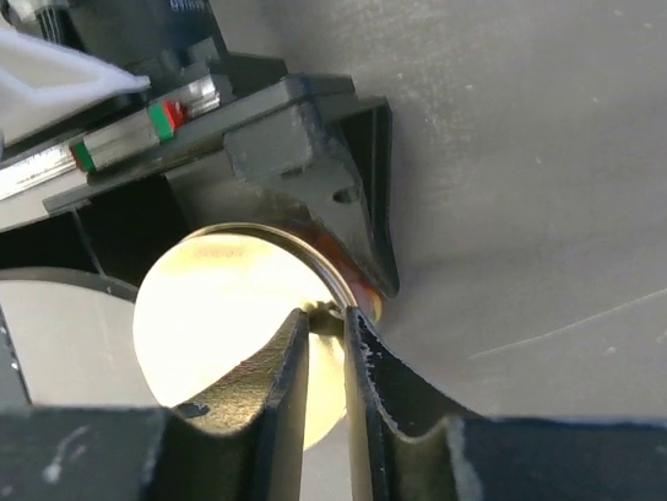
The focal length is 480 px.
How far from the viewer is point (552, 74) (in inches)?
7.00

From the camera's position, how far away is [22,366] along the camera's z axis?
0.29m

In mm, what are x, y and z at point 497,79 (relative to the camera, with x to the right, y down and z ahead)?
(63, -66, 184)

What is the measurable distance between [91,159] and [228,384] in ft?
0.22

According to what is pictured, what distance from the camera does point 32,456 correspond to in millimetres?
32

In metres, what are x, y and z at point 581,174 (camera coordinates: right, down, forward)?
(0.095, -0.029, 0.181)

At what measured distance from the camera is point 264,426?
0.219ft

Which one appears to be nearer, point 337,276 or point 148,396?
point 337,276

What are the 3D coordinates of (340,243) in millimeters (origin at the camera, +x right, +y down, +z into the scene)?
(2, -2, 171)

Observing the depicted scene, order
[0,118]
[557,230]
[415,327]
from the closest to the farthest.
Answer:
[0,118], [557,230], [415,327]

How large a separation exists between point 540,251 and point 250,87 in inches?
5.11

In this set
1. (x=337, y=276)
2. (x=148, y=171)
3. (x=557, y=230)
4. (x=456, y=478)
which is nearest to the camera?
(x=456, y=478)

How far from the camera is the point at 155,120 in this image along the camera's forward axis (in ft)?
0.35

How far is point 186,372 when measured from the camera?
6.69 inches

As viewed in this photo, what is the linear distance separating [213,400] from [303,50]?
165mm

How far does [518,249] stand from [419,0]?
4.15 inches

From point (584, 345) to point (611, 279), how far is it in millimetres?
29

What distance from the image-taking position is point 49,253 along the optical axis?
0.16 m

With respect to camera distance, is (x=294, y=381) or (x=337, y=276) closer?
(x=294, y=381)

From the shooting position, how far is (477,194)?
194 millimetres

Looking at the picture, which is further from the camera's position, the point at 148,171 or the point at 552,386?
the point at 552,386

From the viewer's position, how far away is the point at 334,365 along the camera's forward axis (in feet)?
0.51

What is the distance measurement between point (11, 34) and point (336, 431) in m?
0.20
